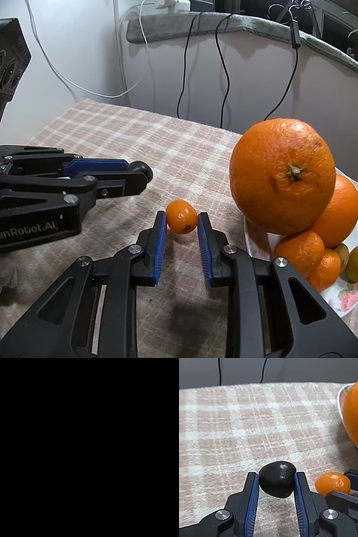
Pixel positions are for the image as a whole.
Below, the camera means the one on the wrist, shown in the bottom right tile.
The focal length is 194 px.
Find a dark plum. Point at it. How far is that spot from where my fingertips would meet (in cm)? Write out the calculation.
Where the fingertips would meet: at (276, 478), depth ≈ 13.1 cm
Dark plum: at (277, 479), depth ≈ 11.5 cm
Forward = object depth − fingertip depth = 11.5 − 13.1 = -1.6 cm
Right of the fingertips ≈ 0.1 cm
Down from the fingertips ≈ -0.4 cm
Total distance = √(forward² + right² + down²) = √((-1.6)² + 0.1² + (-0.4)²) = 1.7 cm
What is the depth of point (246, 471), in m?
0.165
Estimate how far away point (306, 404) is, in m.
0.254
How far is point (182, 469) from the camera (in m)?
0.148
